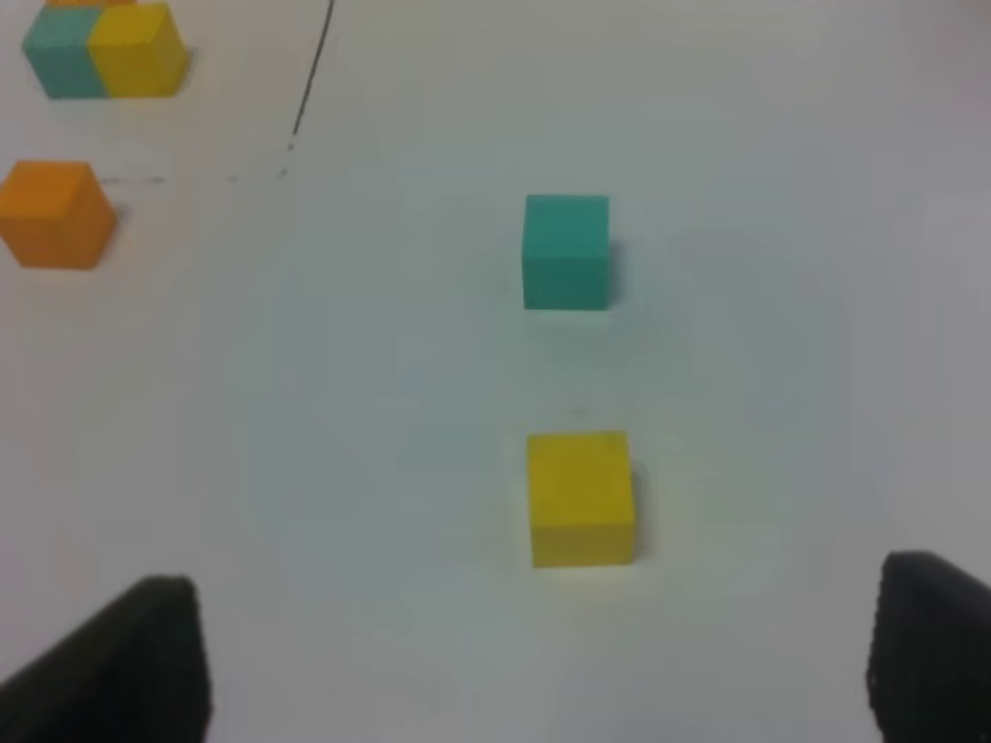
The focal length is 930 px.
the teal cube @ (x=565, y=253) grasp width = 0.041 m
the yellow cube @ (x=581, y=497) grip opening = 0.040 m
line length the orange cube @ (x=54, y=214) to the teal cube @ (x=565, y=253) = 0.248 m
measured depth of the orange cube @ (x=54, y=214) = 0.456 m
